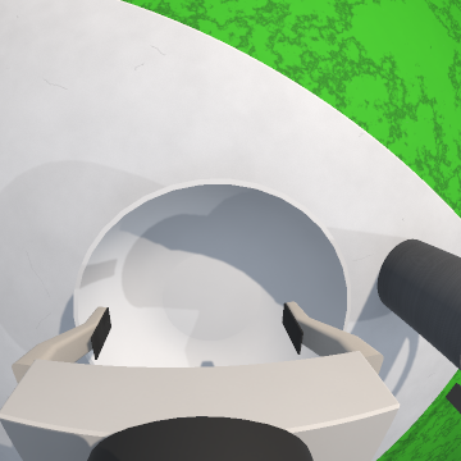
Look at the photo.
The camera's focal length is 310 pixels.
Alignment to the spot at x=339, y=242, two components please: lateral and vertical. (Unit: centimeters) Right by 11.0cm and up by 2.0cm
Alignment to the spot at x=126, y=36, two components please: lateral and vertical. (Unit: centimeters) Left by 5.0cm and up by 17.0cm
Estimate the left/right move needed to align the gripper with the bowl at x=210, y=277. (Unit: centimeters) Right by 1.1cm
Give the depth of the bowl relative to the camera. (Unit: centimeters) Roughly 21.7cm
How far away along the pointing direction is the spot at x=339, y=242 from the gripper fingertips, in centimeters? Roughly 6.9cm
